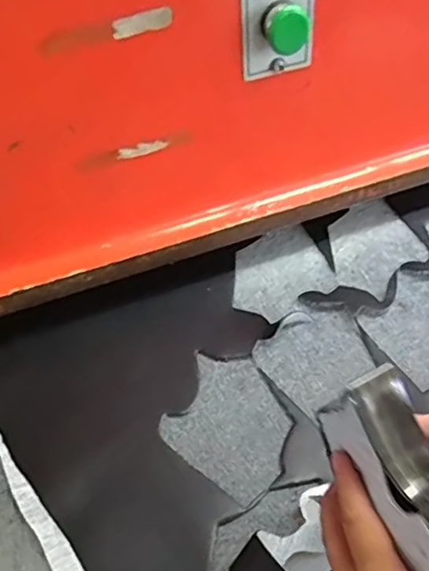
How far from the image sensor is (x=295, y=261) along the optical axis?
24.02 inches

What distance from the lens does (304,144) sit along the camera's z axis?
0.813 m

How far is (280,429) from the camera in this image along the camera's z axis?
47.4 centimetres

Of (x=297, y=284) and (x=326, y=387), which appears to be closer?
(x=326, y=387)

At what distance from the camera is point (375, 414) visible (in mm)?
291

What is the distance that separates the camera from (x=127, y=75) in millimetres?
454

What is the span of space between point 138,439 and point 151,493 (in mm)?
51

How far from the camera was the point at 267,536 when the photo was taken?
40.1cm

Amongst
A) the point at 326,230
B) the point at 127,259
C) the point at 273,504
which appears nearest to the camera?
the point at 273,504

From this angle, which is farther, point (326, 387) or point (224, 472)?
point (326, 387)

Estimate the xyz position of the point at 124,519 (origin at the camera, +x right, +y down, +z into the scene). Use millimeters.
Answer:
(-71, 185, 429)

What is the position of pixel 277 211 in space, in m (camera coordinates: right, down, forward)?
(0.063, -0.071, 0.569)

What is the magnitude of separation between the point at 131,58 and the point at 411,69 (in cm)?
42.9

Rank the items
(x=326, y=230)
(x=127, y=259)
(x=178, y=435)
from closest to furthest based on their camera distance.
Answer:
(x=178, y=435) → (x=127, y=259) → (x=326, y=230)

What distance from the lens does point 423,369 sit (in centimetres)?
50.7

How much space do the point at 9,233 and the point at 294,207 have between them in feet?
0.871

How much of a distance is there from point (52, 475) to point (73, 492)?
0.078 feet

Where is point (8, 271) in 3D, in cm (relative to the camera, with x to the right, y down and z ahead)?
(-18.0, -0.9, 51.0)

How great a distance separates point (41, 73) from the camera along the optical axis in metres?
0.432

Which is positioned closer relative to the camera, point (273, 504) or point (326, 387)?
point (273, 504)

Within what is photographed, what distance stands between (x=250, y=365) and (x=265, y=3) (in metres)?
0.292

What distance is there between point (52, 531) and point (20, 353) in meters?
0.183

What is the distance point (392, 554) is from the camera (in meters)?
0.274
